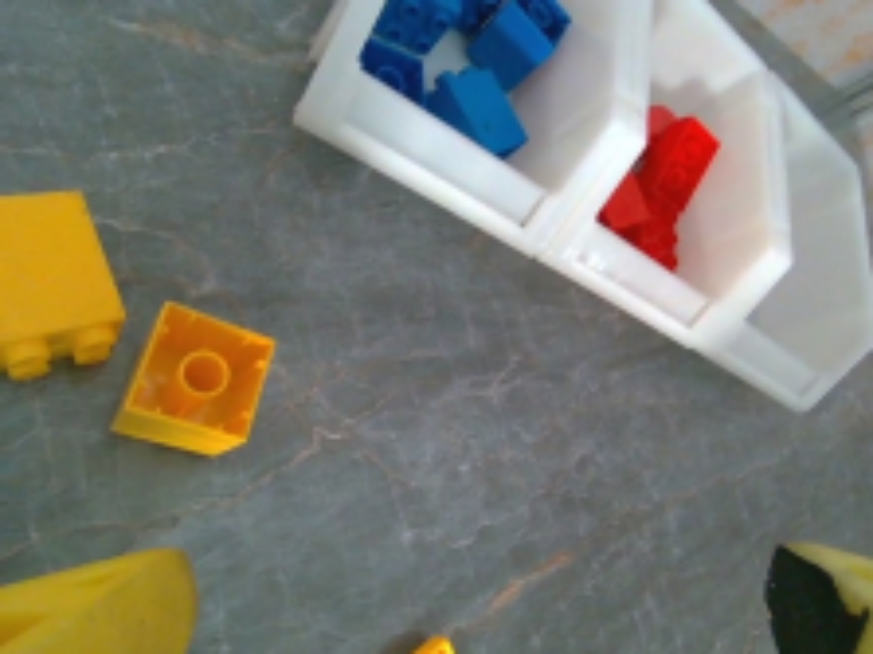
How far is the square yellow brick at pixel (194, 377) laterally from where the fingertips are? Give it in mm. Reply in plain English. Looks like 80 mm left.
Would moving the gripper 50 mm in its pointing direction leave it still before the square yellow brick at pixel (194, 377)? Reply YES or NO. YES
